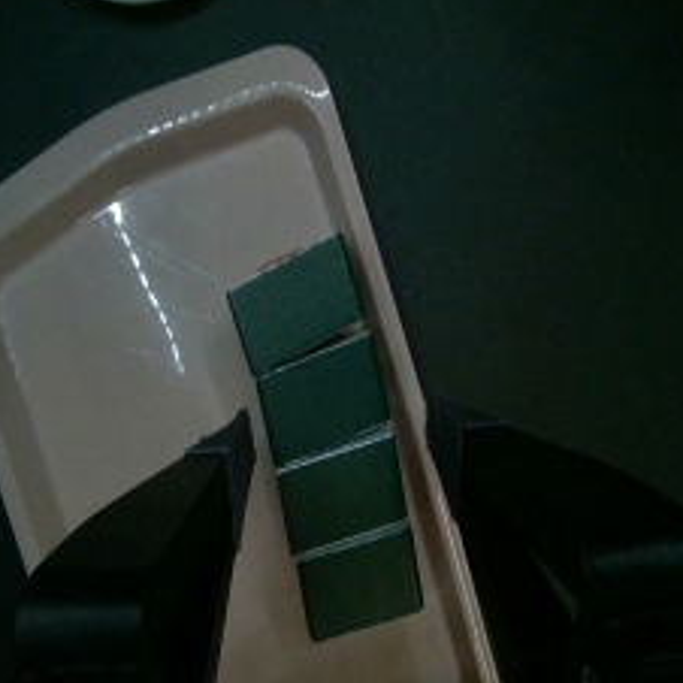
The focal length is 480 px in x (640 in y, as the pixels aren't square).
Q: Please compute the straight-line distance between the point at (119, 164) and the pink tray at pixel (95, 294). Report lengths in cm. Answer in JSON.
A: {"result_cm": 3.8}
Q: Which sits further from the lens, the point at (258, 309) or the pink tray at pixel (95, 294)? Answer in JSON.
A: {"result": "pink tray at pixel (95, 294)"}
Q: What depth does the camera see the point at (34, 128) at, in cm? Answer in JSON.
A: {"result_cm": 17.9}
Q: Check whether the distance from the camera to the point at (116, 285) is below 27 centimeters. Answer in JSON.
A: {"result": true}
